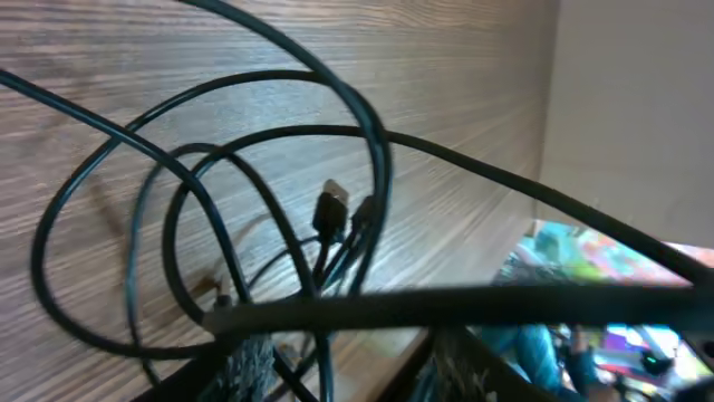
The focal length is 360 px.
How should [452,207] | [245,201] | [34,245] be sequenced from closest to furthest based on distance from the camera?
[34,245] → [245,201] → [452,207]

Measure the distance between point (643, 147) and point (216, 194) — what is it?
751 mm

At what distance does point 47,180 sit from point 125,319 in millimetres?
69

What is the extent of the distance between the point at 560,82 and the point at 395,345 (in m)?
0.610

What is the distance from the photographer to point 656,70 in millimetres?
610

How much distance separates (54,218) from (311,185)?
13.5cm

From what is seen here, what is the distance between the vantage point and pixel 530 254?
96.36 inches

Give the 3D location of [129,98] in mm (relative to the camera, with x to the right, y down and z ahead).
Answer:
(-94, -43, 148)

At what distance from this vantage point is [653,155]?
2.096 ft

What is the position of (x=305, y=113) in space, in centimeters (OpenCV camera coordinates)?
(-3.3, -5.5, 22.4)

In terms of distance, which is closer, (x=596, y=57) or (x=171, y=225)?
(x=171, y=225)

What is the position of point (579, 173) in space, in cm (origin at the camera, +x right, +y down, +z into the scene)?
(44.3, -5.7, 71.9)

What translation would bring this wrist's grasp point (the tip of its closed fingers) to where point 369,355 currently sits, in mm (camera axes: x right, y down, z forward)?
(12, 111, 246)

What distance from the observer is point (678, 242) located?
64.7cm

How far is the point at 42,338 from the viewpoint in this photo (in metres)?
0.140

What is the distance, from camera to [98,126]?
13.9cm

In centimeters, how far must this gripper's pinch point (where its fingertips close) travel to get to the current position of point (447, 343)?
2.5

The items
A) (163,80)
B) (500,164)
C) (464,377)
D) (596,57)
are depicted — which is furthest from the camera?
(596,57)

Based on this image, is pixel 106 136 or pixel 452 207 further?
pixel 452 207

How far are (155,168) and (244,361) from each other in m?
0.120

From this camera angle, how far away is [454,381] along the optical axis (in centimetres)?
7.8

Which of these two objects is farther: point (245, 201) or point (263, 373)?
point (245, 201)

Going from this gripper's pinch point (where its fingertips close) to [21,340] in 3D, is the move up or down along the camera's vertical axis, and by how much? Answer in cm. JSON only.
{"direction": "down", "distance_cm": 1.8}

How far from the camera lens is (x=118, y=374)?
16.4 centimetres

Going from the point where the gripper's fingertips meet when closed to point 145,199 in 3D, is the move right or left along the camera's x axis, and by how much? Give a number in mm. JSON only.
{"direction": "left", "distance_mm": 94}

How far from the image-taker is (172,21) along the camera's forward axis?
0.156m

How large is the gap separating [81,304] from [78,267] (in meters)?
0.016
